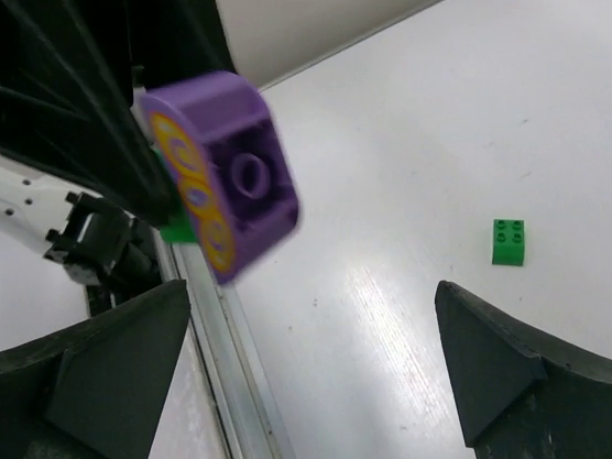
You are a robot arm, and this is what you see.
In this image, the depth of pixel (185,319) is roughly 149 mm.
In camera coordinates, pixel (273,233) has a depth of 139 mm.
The offset in depth of pixel (282,342) relative to pixel (77,407) is 402 mm.
The camera depth at pixel (199,50) is 154 mm.
Pixel (164,393) appears at a camera distance of 131 mm.
Pixel (127,369) lies at roughly 107 mm from the camera.
